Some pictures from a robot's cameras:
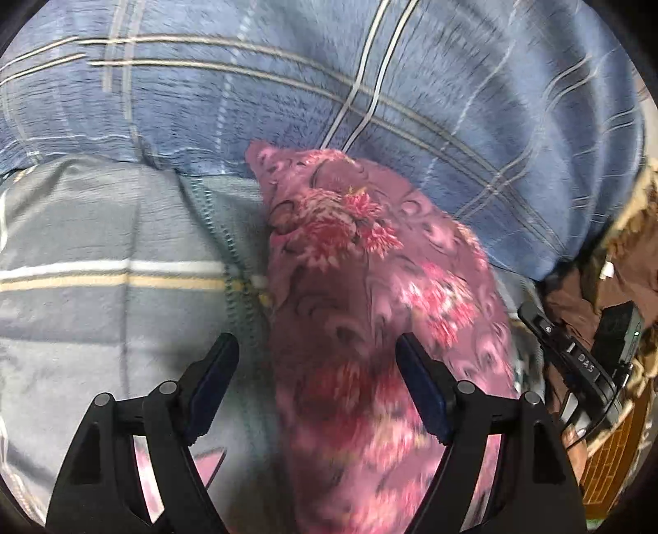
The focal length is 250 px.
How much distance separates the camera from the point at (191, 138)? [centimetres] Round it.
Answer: Close to 15 cm.
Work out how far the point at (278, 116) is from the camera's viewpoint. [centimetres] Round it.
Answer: Looks like 15 cm.
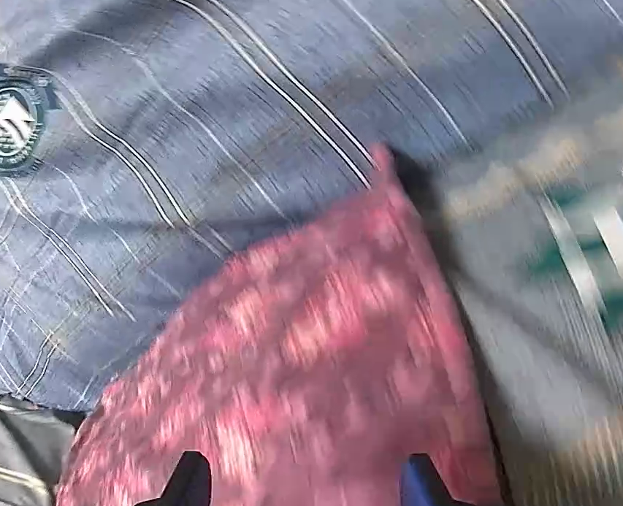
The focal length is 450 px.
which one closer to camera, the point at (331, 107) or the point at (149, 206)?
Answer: The point at (331, 107) is the nearer one.
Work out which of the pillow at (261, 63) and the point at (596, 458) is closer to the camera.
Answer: the point at (596, 458)
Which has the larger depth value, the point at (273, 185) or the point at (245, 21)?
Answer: The point at (273, 185) is further.
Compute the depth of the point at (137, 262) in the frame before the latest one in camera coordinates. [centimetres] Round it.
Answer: Maybe 12 cm.
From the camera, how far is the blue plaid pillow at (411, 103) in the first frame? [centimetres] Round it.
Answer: I'd say 14 cm.
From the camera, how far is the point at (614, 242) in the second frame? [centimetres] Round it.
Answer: Looks like 19 cm.
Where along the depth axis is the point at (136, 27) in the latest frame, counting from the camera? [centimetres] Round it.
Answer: The point at (136, 27) in the latest frame sits about 32 cm away.
